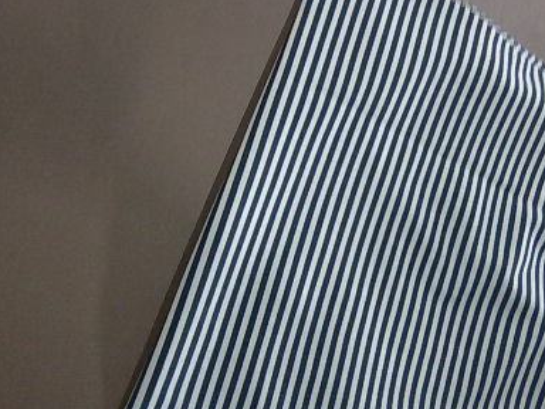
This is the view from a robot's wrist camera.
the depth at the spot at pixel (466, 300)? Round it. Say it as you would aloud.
thirty-five centimetres
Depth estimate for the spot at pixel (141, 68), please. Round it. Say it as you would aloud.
thirty-two centimetres
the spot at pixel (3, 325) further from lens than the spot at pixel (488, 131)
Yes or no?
no
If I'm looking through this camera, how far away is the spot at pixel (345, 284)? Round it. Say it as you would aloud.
thirty-four centimetres
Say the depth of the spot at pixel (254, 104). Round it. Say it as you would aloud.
thirty-three centimetres
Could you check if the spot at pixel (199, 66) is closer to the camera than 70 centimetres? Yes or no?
yes
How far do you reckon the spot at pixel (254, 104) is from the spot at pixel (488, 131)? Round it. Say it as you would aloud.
fourteen centimetres
